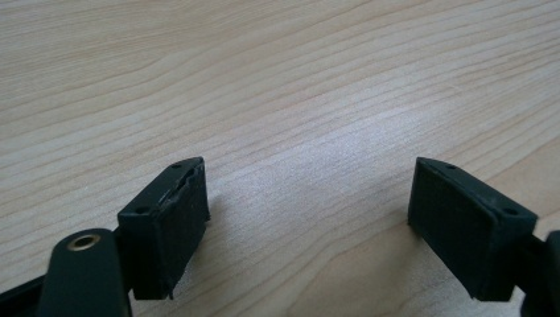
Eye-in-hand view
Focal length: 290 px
Range to point column 284, row 31? 6.1 in.
Point column 322, row 258 or point column 494, row 267, which one's closer? Point column 494, row 267.
Given 2 in, is point column 189, row 221 nearer the camera than that? No.
What distance separates point column 296, row 181 from the camera? 4.4 in.
Please give distance of point column 189, row 221 from point column 322, row 258. 1.8 in.
What's the depth to point column 403, row 206? 4.2 in.
Point column 284, row 31 is how far from point column 403, row 206? 4.3 in.
